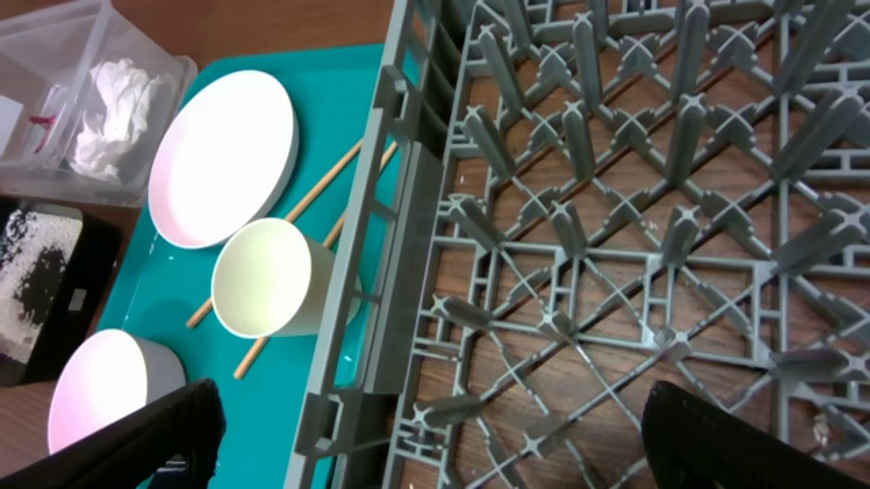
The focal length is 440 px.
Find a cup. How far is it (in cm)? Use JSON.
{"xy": [265, 277], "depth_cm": 28.8}
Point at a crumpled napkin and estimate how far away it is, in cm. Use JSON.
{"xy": [116, 95], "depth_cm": 44.7}
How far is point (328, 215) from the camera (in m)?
0.37
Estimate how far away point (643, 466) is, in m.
0.23
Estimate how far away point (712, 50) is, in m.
0.27
